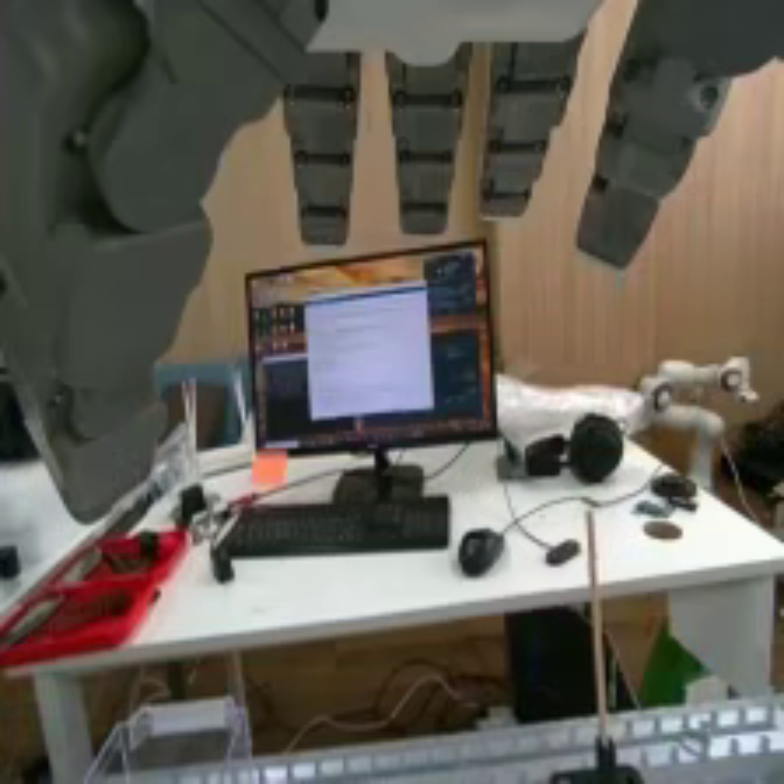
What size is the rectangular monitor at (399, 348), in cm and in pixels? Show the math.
Real size ≈ 53.4 cm
Edge pixels: (254, 360), (491, 341)
Size in pixels = √((491 − 254)² + (360 − 341)²) = 238 px
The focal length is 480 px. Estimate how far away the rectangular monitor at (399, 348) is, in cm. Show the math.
Depth = focal length × real size / size in pixels = 480 × 53.4 / 238 = 107.7 cm
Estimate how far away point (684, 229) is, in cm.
250.3
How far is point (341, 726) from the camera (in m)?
1.594
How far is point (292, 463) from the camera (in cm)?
132.2
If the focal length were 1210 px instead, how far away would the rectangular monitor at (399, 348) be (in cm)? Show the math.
Depth = focal length × real size / size in pixels = 1210 × 53.4 / 238 = 271.5 cm
